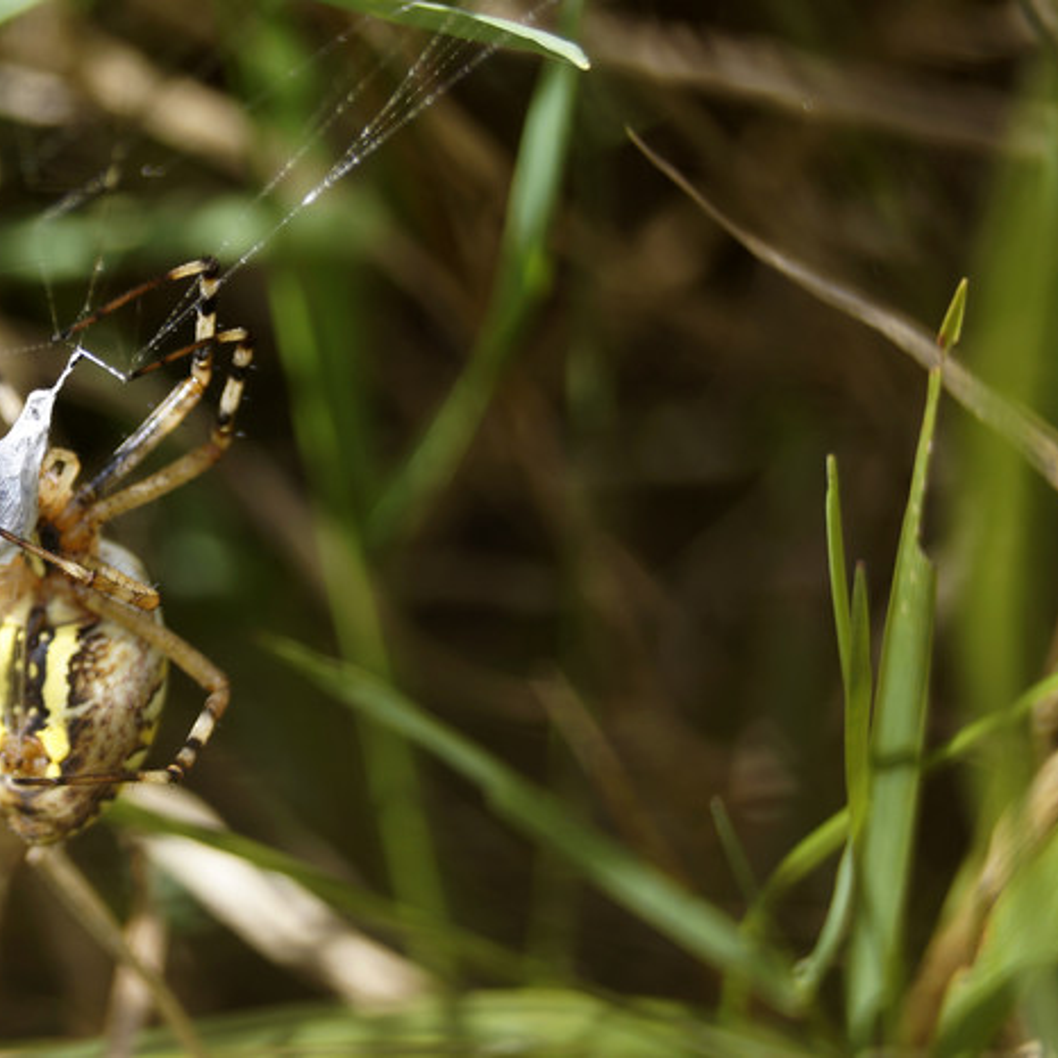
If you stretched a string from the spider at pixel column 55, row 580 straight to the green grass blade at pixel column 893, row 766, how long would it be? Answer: 0.036 m
